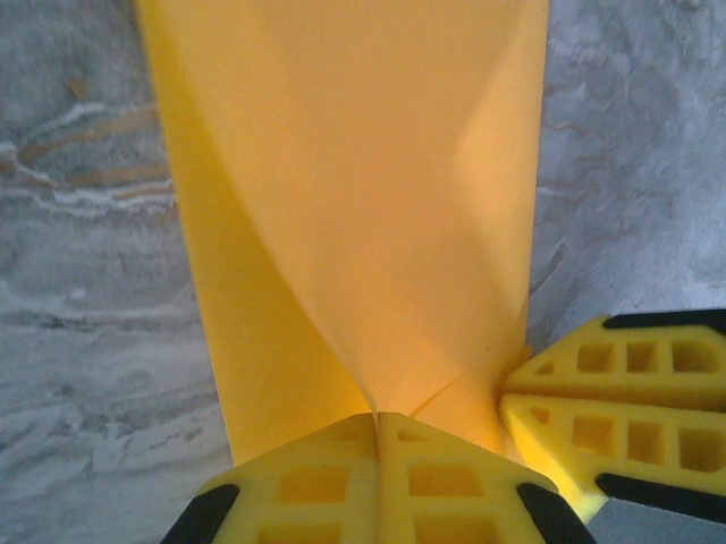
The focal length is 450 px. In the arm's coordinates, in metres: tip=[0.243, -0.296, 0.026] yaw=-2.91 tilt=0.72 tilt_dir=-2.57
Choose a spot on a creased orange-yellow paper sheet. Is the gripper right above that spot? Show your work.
Creased orange-yellow paper sheet: pixel (352, 141)
Going straight down, the gripper lands at: (344, 418)
Error right in the image: about 0.001 m
Error up in the image: about 0.060 m
Image right, in the arm's axes = (cos(yaw), sin(yaw)) = (cos(-2.91), sin(-2.91)) = (-0.973, -0.230)
Image up, in the arm's axes = (-sin(yaw), cos(yaw)) = (0.230, -0.973)
Move = error right * image right + error up * image up = 0.001 * (-0.973, -0.230) + 0.060 * (0.230, -0.973) = (0.013, -0.059) m
Target = tip + move = (0.243, -0.296) + (0.013, -0.059) = (0.256, -0.355) m
Distance to move = sqrt(0.013^2 + (-0.059)^2) = 0.060 m
Lined up (within 0.02 m)? 0.060 >= 0.02, so no
